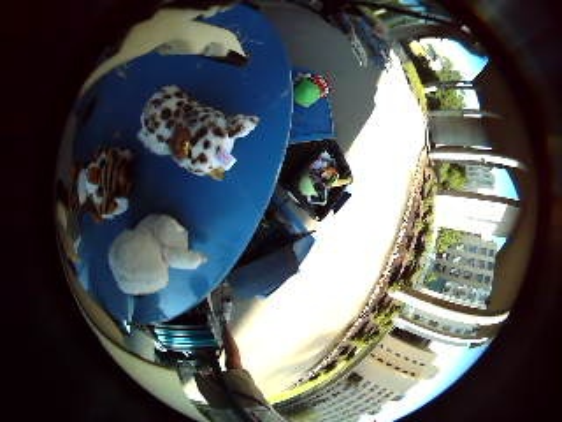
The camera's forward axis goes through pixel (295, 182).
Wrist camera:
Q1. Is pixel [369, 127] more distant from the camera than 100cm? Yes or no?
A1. Yes

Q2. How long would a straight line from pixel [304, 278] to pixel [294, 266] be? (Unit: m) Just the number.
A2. 0.771

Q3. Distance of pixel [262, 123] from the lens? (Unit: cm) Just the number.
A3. 23.0

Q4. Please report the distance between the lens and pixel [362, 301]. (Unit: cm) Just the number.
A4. 243.0

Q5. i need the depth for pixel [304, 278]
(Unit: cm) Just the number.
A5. 122.3

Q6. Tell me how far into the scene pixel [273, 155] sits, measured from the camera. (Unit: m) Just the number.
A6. 0.251

